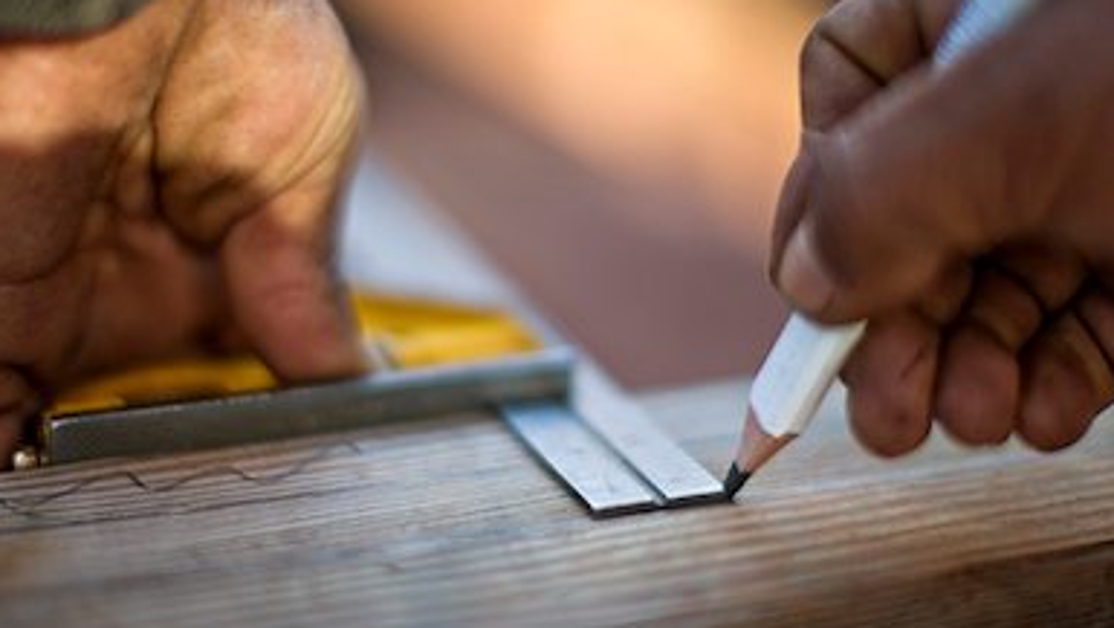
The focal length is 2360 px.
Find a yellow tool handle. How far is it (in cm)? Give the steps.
Location: (383, 334)
Opposite edges: (47, 409), (528, 328)
Size in pixels = sqrt((528 - 47)^2 + (409 - 328)^2) = 488 px
Actual size ≈ 10.2 cm
Depth = focal length * actual size / size in pixels = 2360 * 10.2 / 488 = 49.3 cm
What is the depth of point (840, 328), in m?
0.389
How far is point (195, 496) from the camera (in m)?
0.408
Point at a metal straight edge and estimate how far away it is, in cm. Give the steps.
Location: (305, 406)
Opposite edges: (44, 447), (571, 371)
Size in pixels = sqrt((571 - 44)^2 + (447 - 371)^2) = 532 px
Actual size ≈ 10.1 cm
Depth = focal length * actual size / size in pixels = 2360 * 10.1 / 532 = 44.8 cm
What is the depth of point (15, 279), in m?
0.443
